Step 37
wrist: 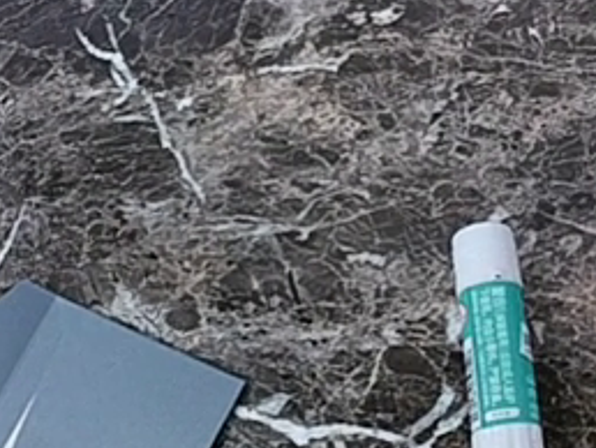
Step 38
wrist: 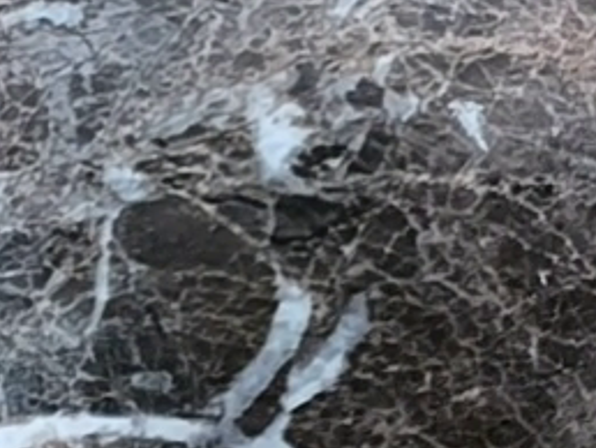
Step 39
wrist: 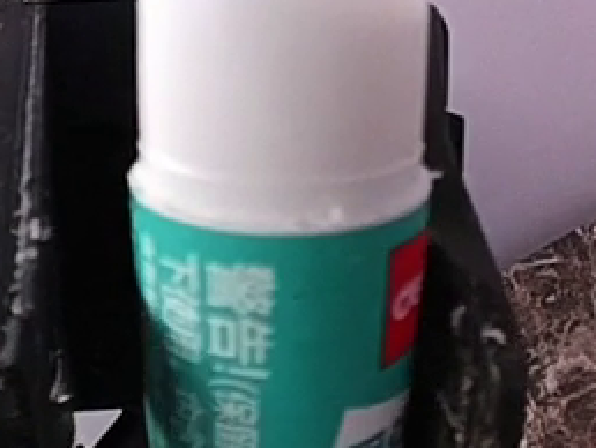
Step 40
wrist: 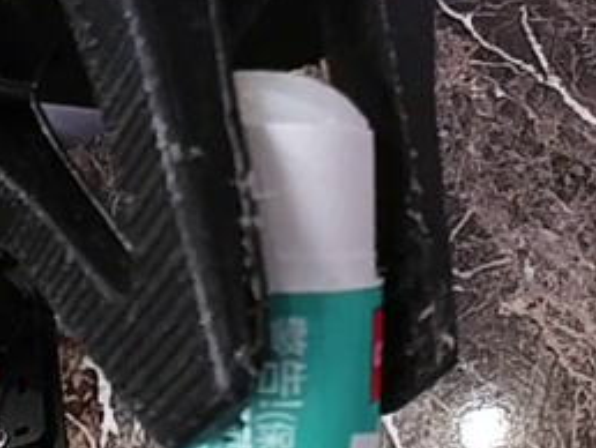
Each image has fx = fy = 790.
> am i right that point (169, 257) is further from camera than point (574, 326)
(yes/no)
No
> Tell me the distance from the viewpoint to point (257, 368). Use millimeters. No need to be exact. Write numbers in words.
Seventy-one millimetres
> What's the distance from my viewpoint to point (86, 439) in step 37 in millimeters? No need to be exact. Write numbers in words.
Three hundred ten millimetres
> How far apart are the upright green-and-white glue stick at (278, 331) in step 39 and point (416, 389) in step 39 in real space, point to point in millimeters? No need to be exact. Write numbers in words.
Sixteen millimetres
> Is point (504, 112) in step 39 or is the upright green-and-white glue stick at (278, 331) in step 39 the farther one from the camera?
Point (504, 112) in step 39
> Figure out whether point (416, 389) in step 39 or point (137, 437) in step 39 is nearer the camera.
Point (416, 389) in step 39
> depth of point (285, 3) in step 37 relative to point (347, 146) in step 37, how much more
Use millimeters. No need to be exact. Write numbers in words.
Fifty-eight millimetres
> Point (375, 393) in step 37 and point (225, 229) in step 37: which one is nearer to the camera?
Point (375, 393) in step 37
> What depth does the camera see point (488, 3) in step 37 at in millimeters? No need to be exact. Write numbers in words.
Three hundred fifty-eight millimetres
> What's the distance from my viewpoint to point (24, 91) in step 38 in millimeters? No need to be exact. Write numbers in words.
One hundred twenty-five millimetres
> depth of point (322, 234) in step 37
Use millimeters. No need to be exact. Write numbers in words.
Three hundred twenty-seven millimetres
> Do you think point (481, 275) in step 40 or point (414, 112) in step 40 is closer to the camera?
Point (414, 112) in step 40
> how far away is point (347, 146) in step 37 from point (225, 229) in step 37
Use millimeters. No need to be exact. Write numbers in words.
Sixty-five millimetres
